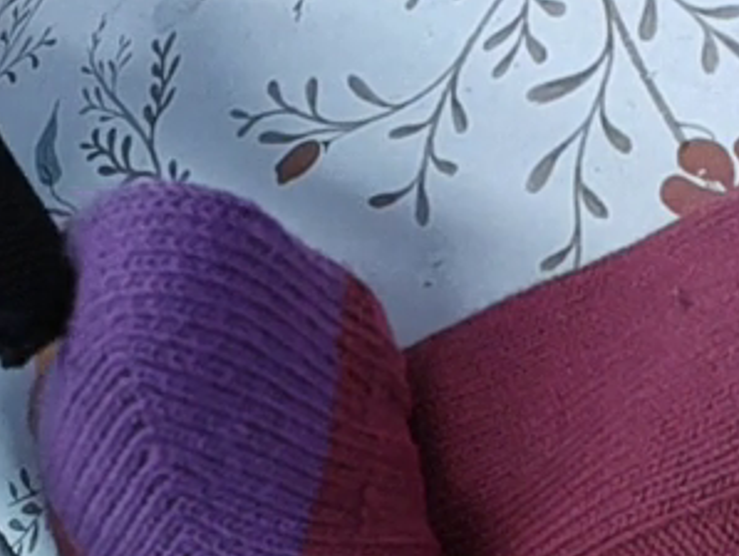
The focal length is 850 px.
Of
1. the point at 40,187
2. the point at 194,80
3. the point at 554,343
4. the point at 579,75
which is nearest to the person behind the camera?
the point at 554,343

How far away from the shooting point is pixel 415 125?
0.14 m

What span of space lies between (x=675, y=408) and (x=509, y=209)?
0.157ft

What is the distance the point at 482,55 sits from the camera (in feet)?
0.46

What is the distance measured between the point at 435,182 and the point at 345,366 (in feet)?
0.17

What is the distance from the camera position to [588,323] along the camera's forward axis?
0.10 meters

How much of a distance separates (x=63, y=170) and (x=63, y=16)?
0.06m

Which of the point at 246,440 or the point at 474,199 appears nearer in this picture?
the point at 246,440

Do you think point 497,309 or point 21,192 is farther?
point 497,309

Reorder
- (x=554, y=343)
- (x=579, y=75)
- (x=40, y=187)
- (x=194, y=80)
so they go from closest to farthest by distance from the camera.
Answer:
(x=554, y=343) < (x=579, y=75) < (x=194, y=80) < (x=40, y=187)

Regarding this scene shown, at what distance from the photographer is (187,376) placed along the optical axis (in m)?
0.08

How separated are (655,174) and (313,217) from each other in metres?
0.06

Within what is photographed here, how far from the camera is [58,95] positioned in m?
0.22

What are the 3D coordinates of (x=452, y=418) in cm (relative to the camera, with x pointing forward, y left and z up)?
(11.0, -1.1, -1.8)

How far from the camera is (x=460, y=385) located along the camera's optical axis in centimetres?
11.2

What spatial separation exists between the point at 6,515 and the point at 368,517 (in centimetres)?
11.8

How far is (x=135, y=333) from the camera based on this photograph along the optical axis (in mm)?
81

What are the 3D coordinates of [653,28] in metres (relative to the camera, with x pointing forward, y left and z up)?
(0.124, -0.044, 0.039)

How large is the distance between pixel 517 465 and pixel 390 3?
0.10 metres

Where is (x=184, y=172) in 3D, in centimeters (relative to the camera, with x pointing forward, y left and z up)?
(17.4, 3.8, 2.2)

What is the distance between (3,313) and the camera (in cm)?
7.6

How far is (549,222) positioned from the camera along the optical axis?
4.84 inches

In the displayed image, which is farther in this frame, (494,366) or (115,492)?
(494,366)
